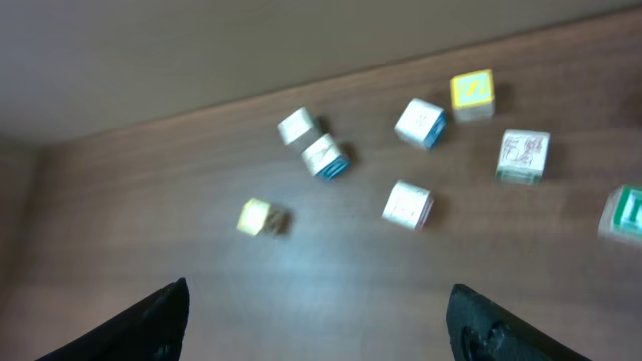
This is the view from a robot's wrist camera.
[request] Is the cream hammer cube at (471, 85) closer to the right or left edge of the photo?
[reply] right
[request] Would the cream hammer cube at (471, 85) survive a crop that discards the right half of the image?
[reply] no
